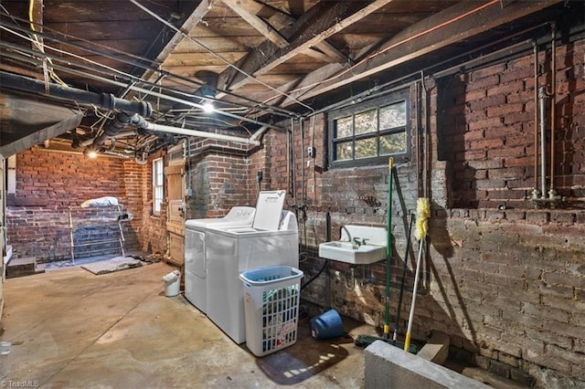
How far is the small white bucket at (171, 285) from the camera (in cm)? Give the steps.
Opposite edges: (171, 271), (171, 296)
Real size ≈ 33.6 cm
Size in pixels = 296 - 271 = 25 px
Focal length ≈ 280 px
Depth = focal length * real size / size in pixels = 280 * 33.6 / 25 = 376.3 cm
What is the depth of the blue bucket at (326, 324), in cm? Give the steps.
Opposite edges: (309, 324), (343, 324)
Real size ≈ 31.1 cm
Size in pixels = 343 - 309 = 34 px
Depth = focal length * real size / size in pixels = 280 * 31.1 / 34 = 256.1 cm
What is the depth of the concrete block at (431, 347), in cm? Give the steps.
Opposite edges: (443, 333), (429, 361)
Real size ≈ 23.9 cm
Size in pixels = sqrt((443 - 429)^2 + (361 - 333)^2) = 31 px
Depth = focal length * real size / size in pixels = 280 * 23.9 / 31 = 215.9 cm
